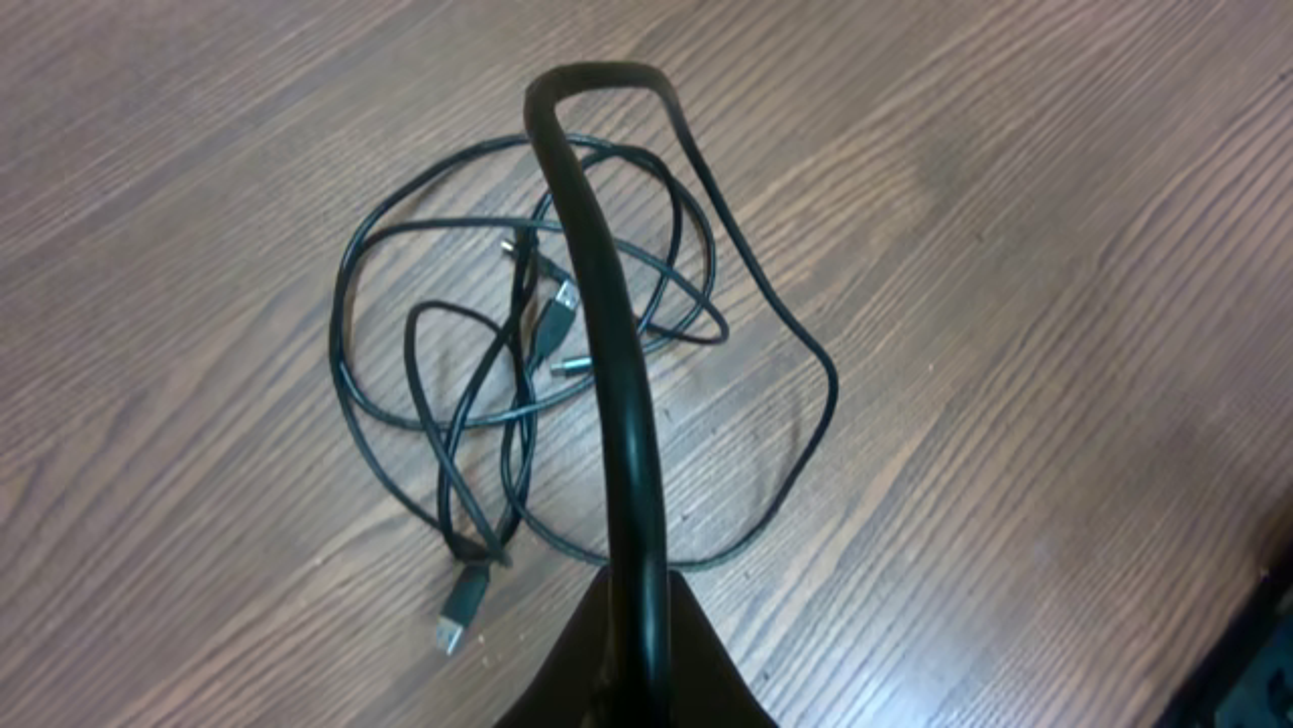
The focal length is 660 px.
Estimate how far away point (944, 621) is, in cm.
35.8
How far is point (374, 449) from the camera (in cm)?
33.3
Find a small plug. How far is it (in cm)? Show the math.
Location: (465, 599)
Opposite edges: (440, 648), (481, 565)
Apparent size = sqrt((481 - 440)**2 + (648 - 565)**2) = 93 px
Physical size ~ 4.4 cm
Distance from the camera = focal length * physical size / apparent size = 660 * 4.4 / 93 = 31.2 cm
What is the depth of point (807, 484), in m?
0.361
